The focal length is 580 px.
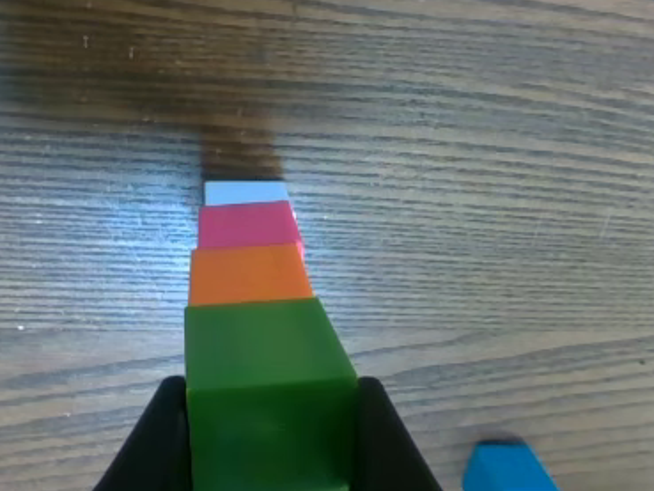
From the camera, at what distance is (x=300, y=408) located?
0.09 meters

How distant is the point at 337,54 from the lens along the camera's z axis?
0.573ft

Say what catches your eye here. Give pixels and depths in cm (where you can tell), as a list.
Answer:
- green cube (268, 394): 8.5 cm
- orange cube (250, 275): 11.8 cm
- blue cube (509, 488): 24.1 cm
- white cube (245, 192)

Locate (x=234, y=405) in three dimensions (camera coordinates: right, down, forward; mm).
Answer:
(-14, 23, 85)

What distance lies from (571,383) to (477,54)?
147mm

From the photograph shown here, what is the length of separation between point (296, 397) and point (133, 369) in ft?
0.46

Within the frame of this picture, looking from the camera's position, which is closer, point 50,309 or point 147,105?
point 147,105

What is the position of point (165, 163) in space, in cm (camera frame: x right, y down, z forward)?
(-5.1, -2.6, 17.8)

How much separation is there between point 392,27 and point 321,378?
0.12 metres

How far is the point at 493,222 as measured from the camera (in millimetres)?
211

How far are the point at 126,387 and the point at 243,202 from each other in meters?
0.10

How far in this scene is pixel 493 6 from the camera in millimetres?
178

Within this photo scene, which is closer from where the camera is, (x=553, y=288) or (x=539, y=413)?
(x=553, y=288)

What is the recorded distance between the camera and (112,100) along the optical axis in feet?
0.55

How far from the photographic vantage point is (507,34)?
0.18 m

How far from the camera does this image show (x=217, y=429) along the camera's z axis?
0.09 m

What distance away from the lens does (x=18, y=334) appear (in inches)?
7.59

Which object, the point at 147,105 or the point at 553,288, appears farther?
the point at 553,288
